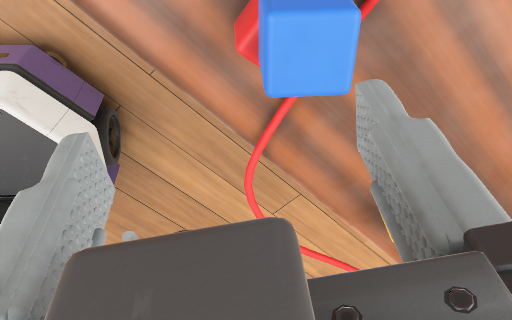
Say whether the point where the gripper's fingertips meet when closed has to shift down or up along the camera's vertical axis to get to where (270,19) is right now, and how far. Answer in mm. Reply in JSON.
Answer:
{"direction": "up", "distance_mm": 62}

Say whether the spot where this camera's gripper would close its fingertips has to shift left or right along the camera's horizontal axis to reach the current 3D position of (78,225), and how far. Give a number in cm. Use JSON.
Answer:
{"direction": "left", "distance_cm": 4.4}

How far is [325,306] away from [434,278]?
18 millimetres

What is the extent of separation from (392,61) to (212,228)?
319mm

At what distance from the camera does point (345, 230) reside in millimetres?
1563

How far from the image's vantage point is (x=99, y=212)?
5.84 inches

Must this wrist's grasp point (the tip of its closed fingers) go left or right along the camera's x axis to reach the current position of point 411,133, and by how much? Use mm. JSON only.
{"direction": "right", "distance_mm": 53}

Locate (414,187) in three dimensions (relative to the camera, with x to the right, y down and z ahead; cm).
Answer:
(3.8, 0.7, 10.2)

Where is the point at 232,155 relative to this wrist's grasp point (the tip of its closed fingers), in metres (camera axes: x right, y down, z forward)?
(-0.062, -0.006, 1.159)

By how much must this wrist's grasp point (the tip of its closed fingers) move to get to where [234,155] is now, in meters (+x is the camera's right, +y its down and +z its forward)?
(-0.056, -0.006, 1.159)

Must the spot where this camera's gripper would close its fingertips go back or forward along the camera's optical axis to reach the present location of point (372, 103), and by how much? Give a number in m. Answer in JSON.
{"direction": "back", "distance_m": 0.023}

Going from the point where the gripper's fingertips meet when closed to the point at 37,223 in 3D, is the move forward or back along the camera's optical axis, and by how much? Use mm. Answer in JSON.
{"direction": "back", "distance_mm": 44}

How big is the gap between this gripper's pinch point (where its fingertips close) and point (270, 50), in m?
0.083

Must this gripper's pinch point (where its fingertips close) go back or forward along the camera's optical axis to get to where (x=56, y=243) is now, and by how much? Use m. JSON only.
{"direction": "back", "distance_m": 0.046}

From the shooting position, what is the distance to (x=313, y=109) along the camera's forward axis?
1.192 ft

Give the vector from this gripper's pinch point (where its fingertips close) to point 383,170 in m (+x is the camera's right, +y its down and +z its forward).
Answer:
(0.049, 0.011, -0.027)

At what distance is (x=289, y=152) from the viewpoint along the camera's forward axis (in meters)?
0.390

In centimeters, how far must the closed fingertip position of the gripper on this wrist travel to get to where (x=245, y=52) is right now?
13.2

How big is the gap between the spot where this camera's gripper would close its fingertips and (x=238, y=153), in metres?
1.156

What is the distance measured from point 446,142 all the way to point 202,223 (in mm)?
1417
